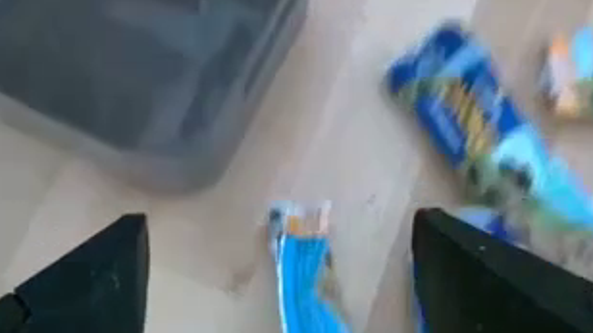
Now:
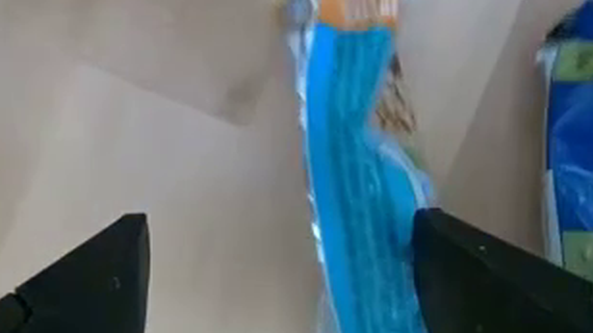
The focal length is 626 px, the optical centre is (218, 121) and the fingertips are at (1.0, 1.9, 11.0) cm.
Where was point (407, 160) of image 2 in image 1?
[339, 315]
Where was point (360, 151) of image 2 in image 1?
[312, 301]
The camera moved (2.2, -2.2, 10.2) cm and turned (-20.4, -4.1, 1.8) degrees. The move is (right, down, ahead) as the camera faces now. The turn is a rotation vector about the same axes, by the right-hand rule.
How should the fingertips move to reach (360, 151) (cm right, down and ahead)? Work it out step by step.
In image 1: (312, 301)
Lens distortion: small
Corrected for the turn = (312, 301) rotated by (20.4, 4.1, -1.8) degrees = (357, 70)
Parallax in y = 70 − 151 = -81 px
Pixels from centre = 70 − 121 = -51 px
Depth = (focal length × move down − pixels from centre × move ahead) / parallax = (626 × (-2.2) − (-51) × 10.2) / (-81) = (-1377.2 − (-520.2)) / (-81) = -857 / (-81) = 10.6 cm
Right of the camera = (x − centre x) × depth / focal length = (360 − 218) × 10.6 / 626 = 2.4 cm
Down from the camera = (y − centre y) × depth / focal length = (151 − 121) × 10.6 / 626 = 0.5 cm
Offset = (right, down, depth) − fingertips = (2.4, 0.5, 10.6) − (1.0, 1.9, 11.0) = (1.4, -1.4, -0.4) cm
Is that point where the fingertips would close? maybe
